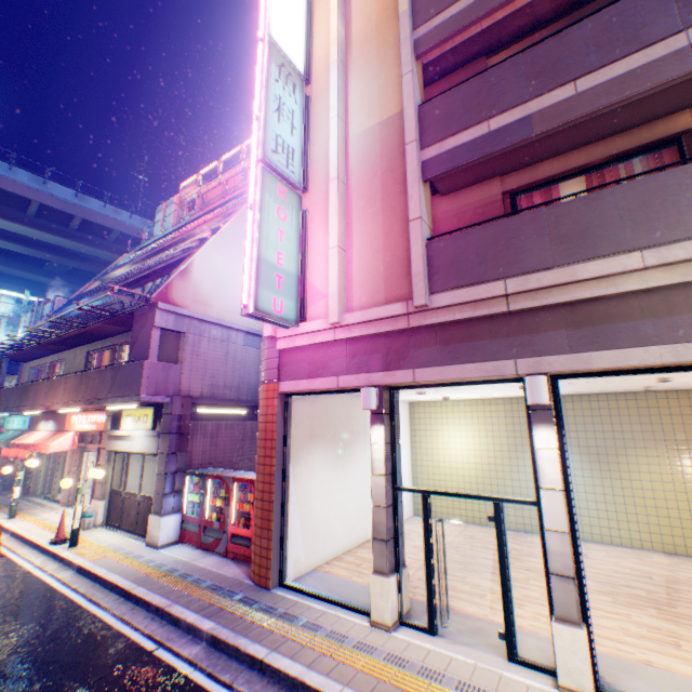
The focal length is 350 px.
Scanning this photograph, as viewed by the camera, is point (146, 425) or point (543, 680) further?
point (146, 425)

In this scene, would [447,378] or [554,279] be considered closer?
[554,279]

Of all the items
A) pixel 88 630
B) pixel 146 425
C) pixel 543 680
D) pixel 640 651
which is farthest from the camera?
pixel 146 425

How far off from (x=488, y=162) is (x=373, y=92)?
3.55 metres

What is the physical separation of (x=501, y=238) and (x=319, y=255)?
4169 millimetres

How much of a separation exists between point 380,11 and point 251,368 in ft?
38.1

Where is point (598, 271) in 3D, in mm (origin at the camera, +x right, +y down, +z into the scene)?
(3660, -1074, 5016)

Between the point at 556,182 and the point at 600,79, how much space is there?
69.9 inches

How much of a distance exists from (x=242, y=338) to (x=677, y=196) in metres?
12.5

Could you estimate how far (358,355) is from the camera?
24.0ft

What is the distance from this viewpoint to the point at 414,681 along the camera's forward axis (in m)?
4.77

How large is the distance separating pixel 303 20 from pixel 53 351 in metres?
19.3

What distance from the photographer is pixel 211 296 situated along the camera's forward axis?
41.7 feet

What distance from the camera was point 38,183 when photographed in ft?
110

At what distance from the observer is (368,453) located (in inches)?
452

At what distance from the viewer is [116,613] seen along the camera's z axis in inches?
274

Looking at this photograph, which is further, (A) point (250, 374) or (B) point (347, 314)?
(A) point (250, 374)

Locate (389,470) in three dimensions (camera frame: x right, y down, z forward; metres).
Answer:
(0.85, 2.42, 6.71)

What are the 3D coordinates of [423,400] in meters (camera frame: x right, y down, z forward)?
(3.15, 2.22, 14.09)

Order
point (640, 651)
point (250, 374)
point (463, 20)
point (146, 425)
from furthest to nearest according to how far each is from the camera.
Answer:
point (250, 374) → point (146, 425) → point (463, 20) → point (640, 651)

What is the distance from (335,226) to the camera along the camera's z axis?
786 centimetres

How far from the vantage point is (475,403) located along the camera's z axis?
12945 millimetres

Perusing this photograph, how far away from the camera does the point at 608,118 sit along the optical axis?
603cm
